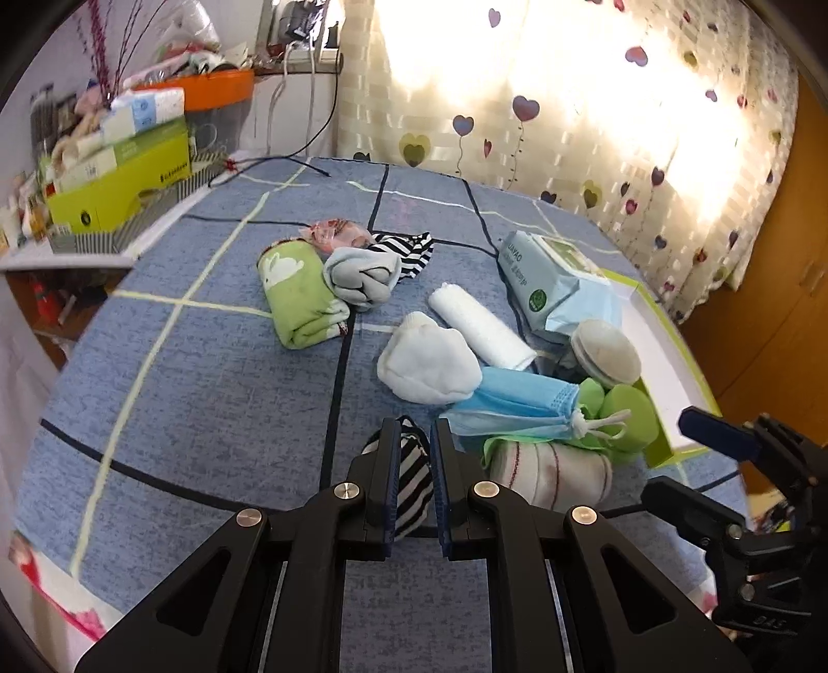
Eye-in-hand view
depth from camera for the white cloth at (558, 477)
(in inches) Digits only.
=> 6.2
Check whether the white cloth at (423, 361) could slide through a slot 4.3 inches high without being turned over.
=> yes
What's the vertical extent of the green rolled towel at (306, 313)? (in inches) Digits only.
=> 1.3
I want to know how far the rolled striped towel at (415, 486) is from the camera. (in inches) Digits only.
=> 6.3
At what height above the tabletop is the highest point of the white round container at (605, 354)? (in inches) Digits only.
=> 2.2
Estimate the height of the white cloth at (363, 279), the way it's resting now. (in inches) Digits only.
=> 2.3
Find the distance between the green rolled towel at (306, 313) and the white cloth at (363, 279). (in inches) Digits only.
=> 1.9
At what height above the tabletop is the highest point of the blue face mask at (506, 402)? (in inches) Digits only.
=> 2.8
